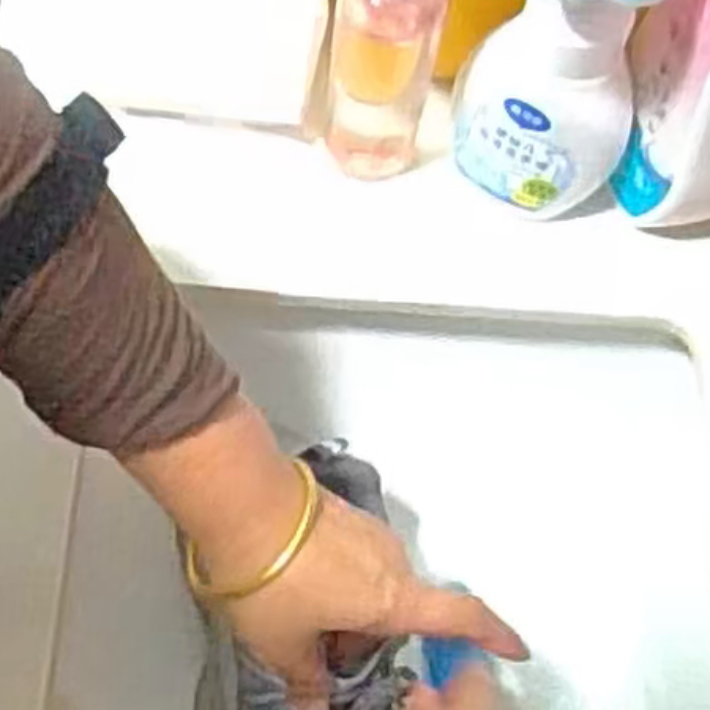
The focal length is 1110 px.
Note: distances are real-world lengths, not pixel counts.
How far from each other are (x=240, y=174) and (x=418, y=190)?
0.301 ft

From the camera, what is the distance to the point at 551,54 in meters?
0.47

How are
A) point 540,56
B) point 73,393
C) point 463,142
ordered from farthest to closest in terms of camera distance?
point 463,142 → point 540,56 → point 73,393

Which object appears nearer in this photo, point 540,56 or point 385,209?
point 540,56

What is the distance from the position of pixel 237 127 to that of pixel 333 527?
9.04 inches

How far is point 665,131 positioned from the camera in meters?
0.50

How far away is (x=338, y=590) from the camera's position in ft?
1.41

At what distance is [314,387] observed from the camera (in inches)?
23.86

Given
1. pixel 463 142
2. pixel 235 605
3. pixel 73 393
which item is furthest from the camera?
pixel 463 142

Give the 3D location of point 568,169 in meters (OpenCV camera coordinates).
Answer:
(0.100, -0.087, 0.520)

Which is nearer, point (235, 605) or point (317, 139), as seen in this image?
point (235, 605)

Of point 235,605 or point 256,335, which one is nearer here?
point 235,605

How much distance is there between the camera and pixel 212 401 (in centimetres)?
38.4

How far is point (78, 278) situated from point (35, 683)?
0.696ft

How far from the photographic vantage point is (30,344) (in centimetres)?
34.2

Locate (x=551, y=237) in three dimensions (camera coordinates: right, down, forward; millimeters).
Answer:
(100, -60, 565)

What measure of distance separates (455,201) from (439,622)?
8.47 inches

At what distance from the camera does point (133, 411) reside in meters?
0.37

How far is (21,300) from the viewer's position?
33.3 cm

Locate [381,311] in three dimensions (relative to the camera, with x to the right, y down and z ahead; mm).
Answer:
(13, -21, 547)

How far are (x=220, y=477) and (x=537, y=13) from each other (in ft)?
0.77

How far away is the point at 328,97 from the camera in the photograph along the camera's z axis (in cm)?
54.7

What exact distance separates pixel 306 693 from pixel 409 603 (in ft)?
0.22
